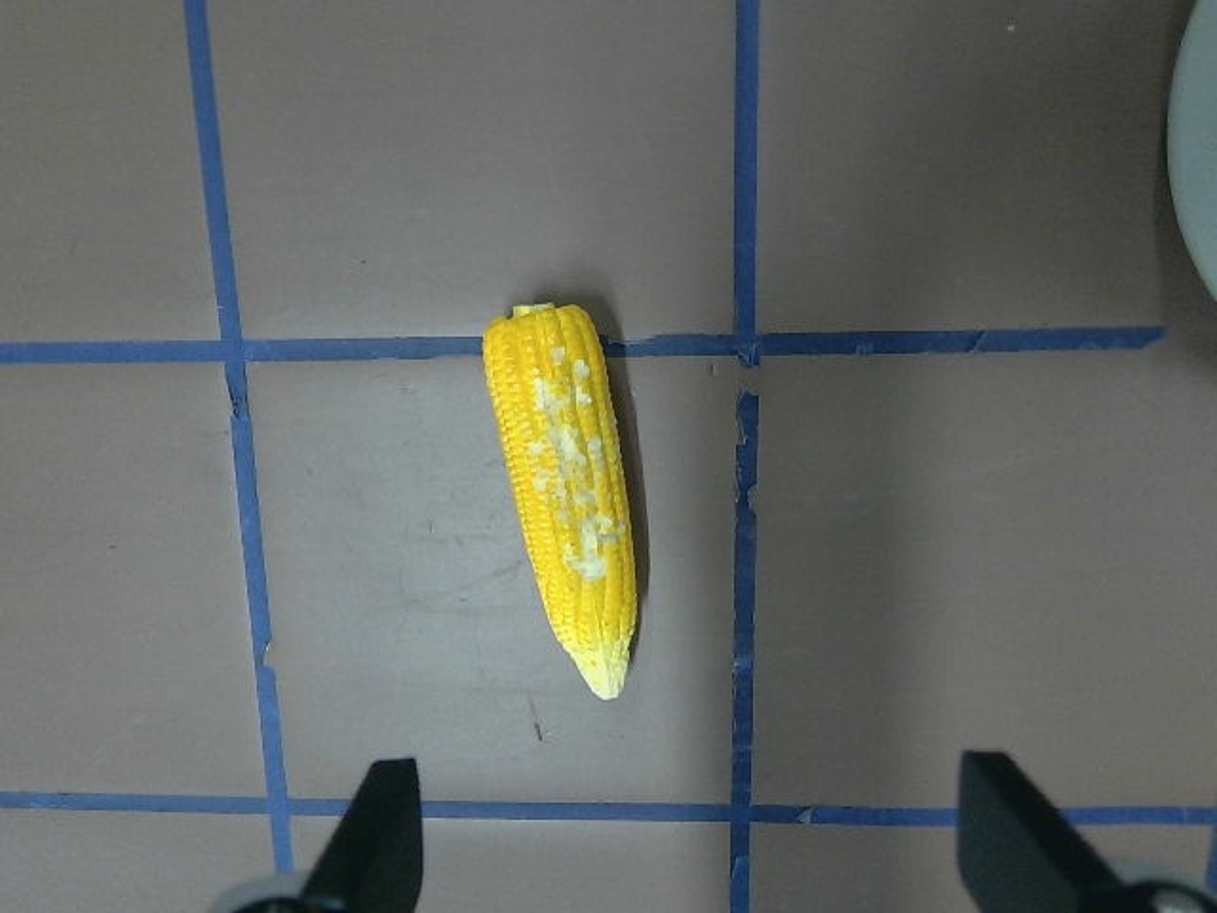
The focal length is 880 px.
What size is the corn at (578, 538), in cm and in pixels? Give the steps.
Real size ≈ 18.4 cm
Edges: (532, 305), (611, 699)
Size in pixels = √((611 - 532)² + (699 - 305)²) = 402 px
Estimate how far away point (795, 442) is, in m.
0.41
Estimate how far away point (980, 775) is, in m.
0.14
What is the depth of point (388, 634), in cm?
43.8
